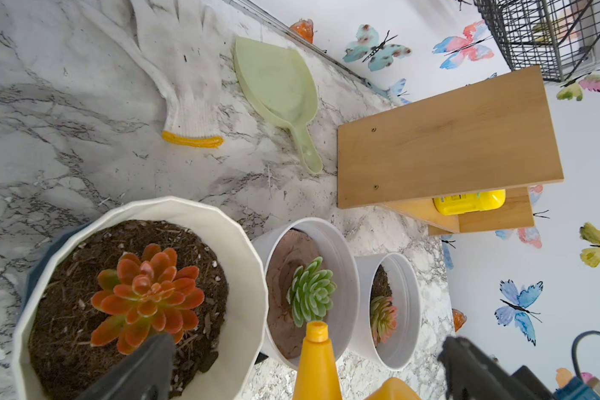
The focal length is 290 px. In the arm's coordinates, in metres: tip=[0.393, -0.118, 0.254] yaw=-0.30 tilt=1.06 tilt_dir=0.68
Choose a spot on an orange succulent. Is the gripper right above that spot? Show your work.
Orange succulent: at (146, 295)
Where the gripper would land: (165, 326)
Error right in the picture ≈ -0.014 m
Error up in the picture ≈ 0.018 m
Picture right, in the arm's axes = (cos(yaw), sin(yaw)) = (cos(-0.30), sin(-0.30)) = (0.955, -0.296)
Picture up, in the arm's axes = (-sin(yaw), cos(yaw)) = (0.296, 0.955)
Move = error right × picture right + error up × picture up = -0.014 × (0.955, -0.296) + 0.018 × (0.296, 0.955) = (-0.008, 0.021) m
Goal = tip + move = (0.393, -0.118) + (-0.008, 0.021) = (0.385, -0.097) m
Length of the move = √((-0.008)² + 0.021²) = 0.022 m
Lined up (within 0.02 m)? 0.022 ≥ 0.02, so no
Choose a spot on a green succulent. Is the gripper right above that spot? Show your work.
Green succulent: at (310, 290)
Where the gripper would land: (165, 326)
Error right in the picture ≈ 0.126 m
Error up in the picture ≈ 0.021 m
Picture right, in the arm's axes = (cos(yaw), sin(yaw)) = (cos(-0.30), sin(-0.30)) = (0.955, -0.296)
Picture up, in the arm's axes = (-sin(yaw), cos(yaw)) = (0.296, 0.955)
Move = error right × picture right + error up × picture up = 0.126 × (0.955, -0.296) + 0.021 × (0.296, 0.955) = (0.127, -0.017) m
Goal = tip + move = (0.393, -0.118) + (0.127, -0.017) = (0.520, -0.135) m
Length of the move = √(0.127² + (-0.017)²) = 0.128 m
Lined up (within 0.02 m)? 0.128 ≥ 0.02, so no
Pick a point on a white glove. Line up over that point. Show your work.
White glove: at (177, 59)
Where the gripper would land: (165, 326)
Error right in the picture ≈ 0.004 m
Error up in the picture ≈ 0.255 m
Picture right, in the arm's axes = (cos(yaw), sin(yaw)) = (cos(-0.30), sin(-0.30)) = (0.955, -0.296)
Picture up, in the arm's axes = (-sin(yaw), cos(yaw)) = (0.296, 0.955)
Move = error right × picture right + error up × picture up = 0.004 × (0.955, -0.296) + 0.255 × (0.296, 0.955) = (0.079, 0.242) m
Goal = tip + move = (0.393, -0.118) + (0.079, 0.242) = (0.472, 0.124) m
Length of the move = √(0.079² + 0.242²) = 0.255 m
Already lined up (within 0.02 m)? 0.255 ≥ 0.02, so no
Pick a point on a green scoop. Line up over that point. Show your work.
Green scoop: at (279, 91)
Where the gripper would land: (165, 326)
Error right in the picture ≈ 0.158 m
Error up in the picture ≈ 0.299 m
Picture right, in the arm's axes = (cos(yaw), sin(yaw)) = (cos(-0.30), sin(-0.30)) = (0.955, -0.296)
Picture up, in the arm's axes = (-sin(yaw), cos(yaw)) = (0.296, 0.955)
Move = error right × picture right + error up × picture up = 0.158 × (0.955, -0.296) + 0.299 × (0.296, 0.955) = (0.239, 0.239) m
Goal = tip + move = (0.393, -0.118) + (0.239, 0.239) = (0.632, 0.121) m
Length of the move = √(0.239² + 0.239²) = 0.338 m
Already lined up (within 0.02 m)? 0.338 ≥ 0.02, so no
